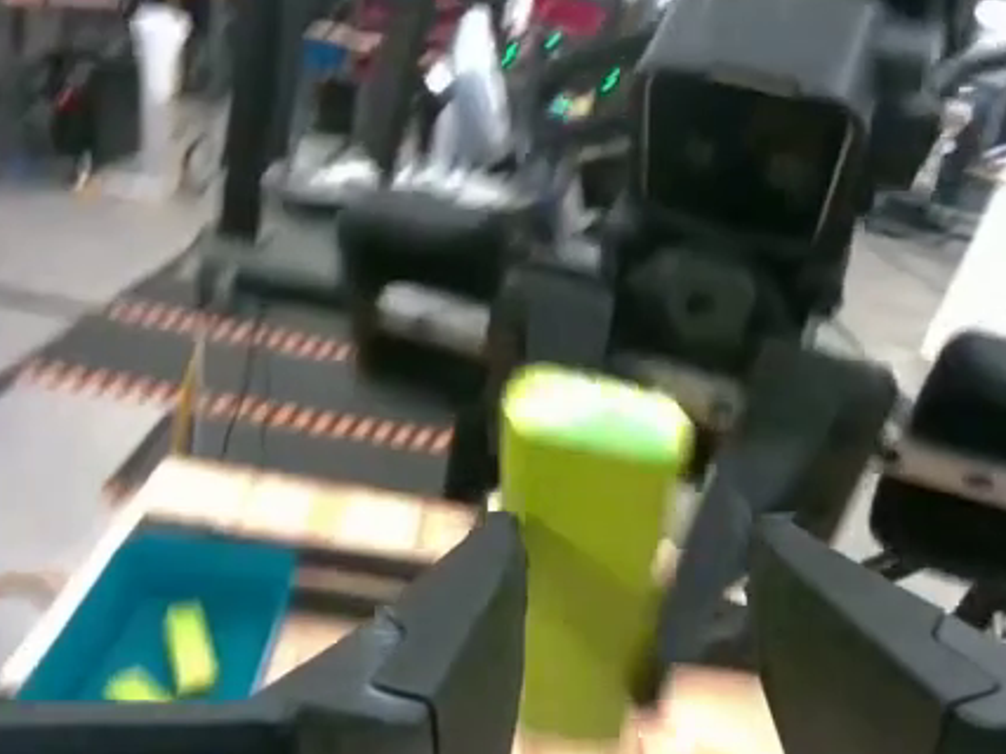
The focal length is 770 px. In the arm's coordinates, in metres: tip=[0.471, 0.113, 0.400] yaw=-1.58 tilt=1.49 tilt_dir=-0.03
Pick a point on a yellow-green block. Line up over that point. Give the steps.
Yellow-green block: pixel (597, 434)
Where the gripper would land: (640, 548)
Gap right in the image: about -0.009 m
Gap up in the image: about 0.003 m
Image right, in the arm's axes = (cos(yaw), sin(yaw)) = (cos(-1.58), sin(-1.58)) = (-0.009, -1.000)
Image up, in the arm's axes = (-sin(yaw), cos(yaw)) = (1.000, -0.009)
Move = gap right * image right + gap up * image up = -0.009 * (-0.009, -1.000) + 0.003 * (1.000, -0.009) = (0.003, 0.009) m
Target = tip + move = (0.471, 0.113) + (0.003, 0.009) = (0.474, 0.122) m
Distance to move = sqrt(0.003^2 + 0.009^2) = 0.009 m
Lined up to begin with (within 0.02 m)? 0.009 < 0.02, so yes
